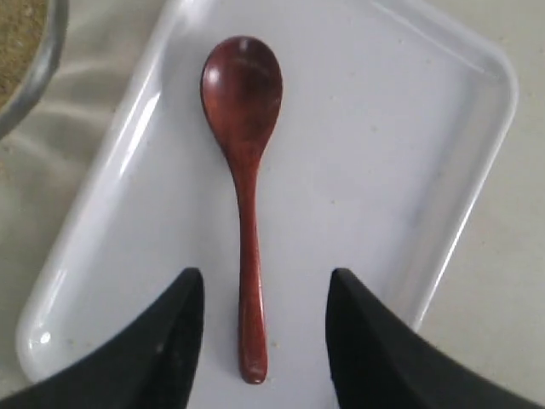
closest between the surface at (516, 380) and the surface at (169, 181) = surface at (169, 181)
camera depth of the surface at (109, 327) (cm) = 22.2
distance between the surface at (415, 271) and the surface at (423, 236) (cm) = 2.1
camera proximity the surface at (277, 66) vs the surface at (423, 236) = surface at (277, 66)
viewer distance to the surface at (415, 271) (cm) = 24.7
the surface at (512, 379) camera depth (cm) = 26.6
